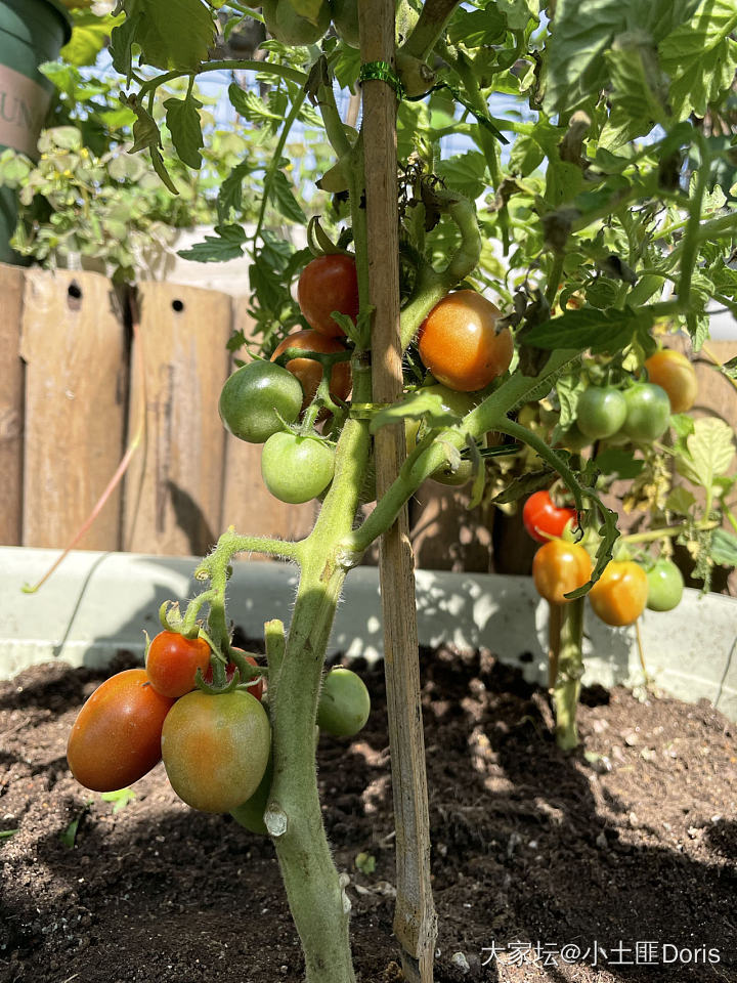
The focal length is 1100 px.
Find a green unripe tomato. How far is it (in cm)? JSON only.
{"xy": [259, 400], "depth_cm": 42.2}
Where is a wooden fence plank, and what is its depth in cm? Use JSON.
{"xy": [72, 407], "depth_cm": 101.4}
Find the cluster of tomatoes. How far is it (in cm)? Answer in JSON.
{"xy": [196, 727], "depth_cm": 38.6}
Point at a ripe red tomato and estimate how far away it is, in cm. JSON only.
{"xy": [118, 732], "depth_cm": 40.8}
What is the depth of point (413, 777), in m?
0.43
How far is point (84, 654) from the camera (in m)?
0.83
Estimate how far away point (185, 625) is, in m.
0.41
